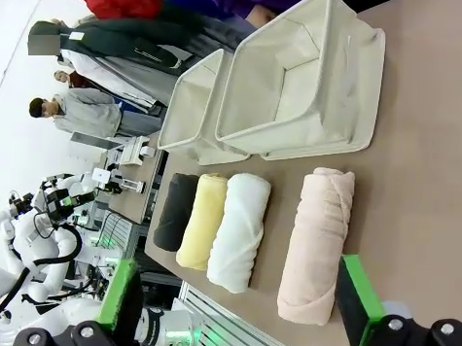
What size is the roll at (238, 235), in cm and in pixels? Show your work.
Actual span ≈ 20.7 cm
Edges: (226, 288), (253, 175)
Apparent span = √((253 - 226)² + (288 - 175)²) = 116 px
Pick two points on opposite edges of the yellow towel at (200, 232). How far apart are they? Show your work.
Actual span ≈ 20.9 cm
Edges: (190, 267), (217, 175)
Apparent span = √((217 - 190)² + (267 - 175)²) = 96 px
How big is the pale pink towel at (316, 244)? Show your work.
Actual span ≈ 21.0 cm
Edges: (301, 323), (331, 169)
Apparent span = √((331 - 301)² + (323 - 169)²) = 157 px
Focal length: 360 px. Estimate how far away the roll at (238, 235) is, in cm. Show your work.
Distance = focal length · actual span / apparent span = 360 · 20.7 / 116 = 64.2 cm
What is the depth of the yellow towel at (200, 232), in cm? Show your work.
Distance = focal length · actual span / apparent span = 360 · 20.9 / 96 = 78.4 cm
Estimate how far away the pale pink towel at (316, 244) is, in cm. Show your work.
Distance = focal length · actual span / apparent span = 360 · 21.0 / 157 = 48.2 cm
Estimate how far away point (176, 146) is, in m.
0.827
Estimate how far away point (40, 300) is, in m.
1.583
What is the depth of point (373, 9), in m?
0.563
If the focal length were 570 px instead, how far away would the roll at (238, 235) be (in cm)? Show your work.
Distance = focal length · actual span / apparent span = 570 · 20.7 / 116 = 101.7 cm
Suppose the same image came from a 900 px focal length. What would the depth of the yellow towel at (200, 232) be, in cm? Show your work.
Distance = focal length · actual span / apparent span = 900 · 20.9 / 96 = 195.9 cm
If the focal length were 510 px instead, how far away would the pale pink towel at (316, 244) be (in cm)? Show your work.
Distance = focal length · actual span / apparent span = 510 · 21.0 / 157 = 68.2 cm
